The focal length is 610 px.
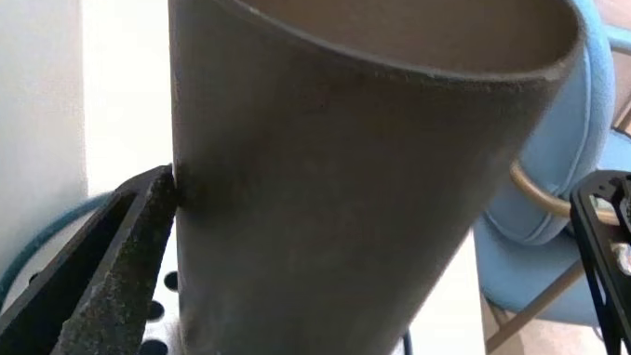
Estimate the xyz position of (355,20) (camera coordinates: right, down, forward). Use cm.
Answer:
(1.0, -3.8, 14.9)

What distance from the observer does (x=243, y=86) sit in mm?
90

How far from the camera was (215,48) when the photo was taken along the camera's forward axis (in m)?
0.090

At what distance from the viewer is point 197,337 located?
0.147 meters

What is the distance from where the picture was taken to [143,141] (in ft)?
1.059

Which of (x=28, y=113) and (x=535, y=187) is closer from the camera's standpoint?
(x=28, y=113)

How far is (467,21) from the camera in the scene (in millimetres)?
137

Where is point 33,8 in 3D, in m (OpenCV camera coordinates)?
(-0.068, -0.041, 0.152)

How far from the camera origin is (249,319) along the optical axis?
126 mm

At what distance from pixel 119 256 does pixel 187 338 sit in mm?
62

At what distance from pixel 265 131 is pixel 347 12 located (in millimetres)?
67

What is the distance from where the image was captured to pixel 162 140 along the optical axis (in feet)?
1.075

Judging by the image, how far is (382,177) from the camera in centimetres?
9.2

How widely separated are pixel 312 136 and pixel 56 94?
116 millimetres

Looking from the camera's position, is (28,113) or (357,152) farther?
(28,113)

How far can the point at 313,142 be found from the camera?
0.090 meters

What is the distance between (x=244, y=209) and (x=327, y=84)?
33mm

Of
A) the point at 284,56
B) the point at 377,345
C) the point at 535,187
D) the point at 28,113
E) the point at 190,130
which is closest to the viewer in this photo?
the point at 284,56

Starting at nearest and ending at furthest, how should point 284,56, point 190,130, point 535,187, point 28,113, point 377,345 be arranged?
point 284,56 < point 190,130 < point 377,345 < point 28,113 < point 535,187

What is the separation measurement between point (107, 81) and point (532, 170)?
526 millimetres

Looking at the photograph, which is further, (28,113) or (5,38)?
(28,113)

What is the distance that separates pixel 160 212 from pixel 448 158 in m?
0.060

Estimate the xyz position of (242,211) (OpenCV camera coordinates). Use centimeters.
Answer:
(-1.3, 0.6, 10.6)
